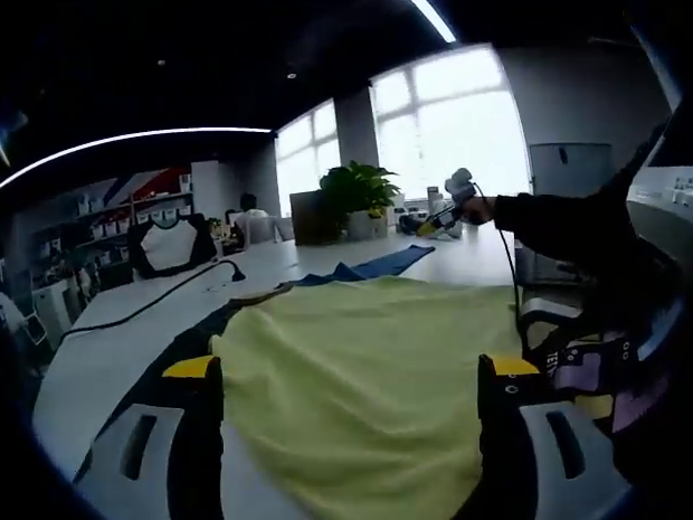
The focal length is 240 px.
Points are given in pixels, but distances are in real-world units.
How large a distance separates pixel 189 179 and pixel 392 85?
4.349 meters

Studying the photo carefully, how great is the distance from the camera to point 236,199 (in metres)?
4.987

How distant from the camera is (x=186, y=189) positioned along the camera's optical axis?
396.5 centimetres

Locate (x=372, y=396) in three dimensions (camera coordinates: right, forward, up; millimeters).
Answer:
(20, 163, -108)

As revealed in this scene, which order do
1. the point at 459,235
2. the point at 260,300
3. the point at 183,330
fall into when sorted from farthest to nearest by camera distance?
the point at 459,235
the point at 260,300
the point at 183,330

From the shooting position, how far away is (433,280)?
1.370 feet

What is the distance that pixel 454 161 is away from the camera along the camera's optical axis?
2.167m

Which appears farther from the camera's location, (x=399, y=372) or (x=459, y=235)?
(x=459, y=235)

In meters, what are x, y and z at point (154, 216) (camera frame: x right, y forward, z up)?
(-3.875, 3.508, 0.844)

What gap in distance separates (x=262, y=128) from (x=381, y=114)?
90.69 inches

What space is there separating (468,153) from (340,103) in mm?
1971

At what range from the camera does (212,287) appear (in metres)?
0.532

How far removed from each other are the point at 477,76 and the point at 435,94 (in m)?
0.567

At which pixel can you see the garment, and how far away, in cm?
(368, 369), 19.8 cm

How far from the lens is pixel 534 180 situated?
1.433 metres

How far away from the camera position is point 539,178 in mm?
1397

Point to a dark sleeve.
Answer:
(568, 224)

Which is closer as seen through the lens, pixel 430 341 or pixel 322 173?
pixel 430 341

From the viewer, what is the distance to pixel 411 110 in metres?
2.284
